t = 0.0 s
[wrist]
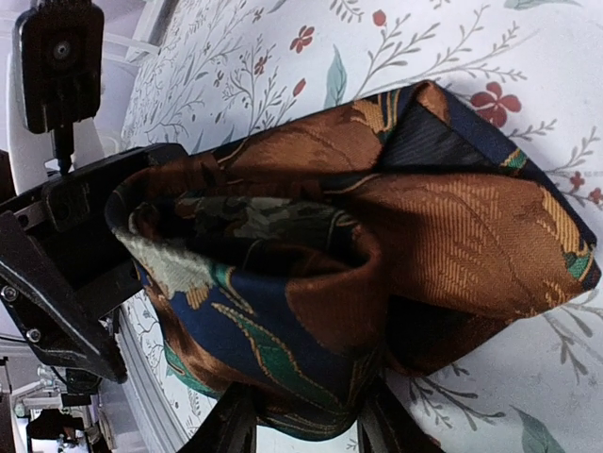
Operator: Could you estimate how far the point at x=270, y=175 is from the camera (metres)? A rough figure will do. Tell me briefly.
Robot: I'd estimate 0.10m.
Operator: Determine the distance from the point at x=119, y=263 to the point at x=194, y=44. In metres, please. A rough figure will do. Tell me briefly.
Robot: It's about 0.24m.
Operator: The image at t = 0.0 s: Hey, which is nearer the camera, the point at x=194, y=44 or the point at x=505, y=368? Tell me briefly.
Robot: The point at x=505, y=368 is closer.
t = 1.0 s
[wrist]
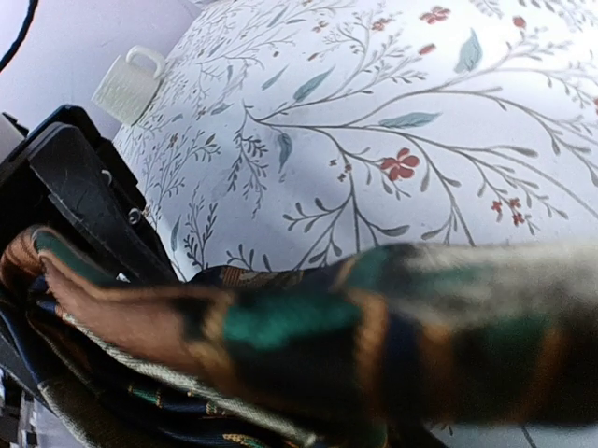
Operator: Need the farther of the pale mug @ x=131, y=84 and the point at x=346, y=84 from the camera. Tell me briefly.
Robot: the pale mug @ x=131, y=84
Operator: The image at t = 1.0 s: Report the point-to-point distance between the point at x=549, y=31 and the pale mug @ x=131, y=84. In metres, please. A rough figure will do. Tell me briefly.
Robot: Roughly 0.50m in a straight line.
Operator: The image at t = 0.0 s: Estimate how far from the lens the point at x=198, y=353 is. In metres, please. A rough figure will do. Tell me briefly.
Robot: Close to 0.08m.
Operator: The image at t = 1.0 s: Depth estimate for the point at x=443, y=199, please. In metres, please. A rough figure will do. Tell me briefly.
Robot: Approximately 0.10m.
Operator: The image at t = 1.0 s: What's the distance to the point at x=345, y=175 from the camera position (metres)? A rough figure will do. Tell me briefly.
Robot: Looks like 0.14m.
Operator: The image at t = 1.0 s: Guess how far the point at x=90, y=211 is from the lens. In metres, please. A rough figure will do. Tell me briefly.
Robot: I'd estimate 0.07m.
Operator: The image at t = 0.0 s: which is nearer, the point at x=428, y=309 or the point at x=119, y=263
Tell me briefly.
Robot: The point at x=428, y=309 is nearer the lens.
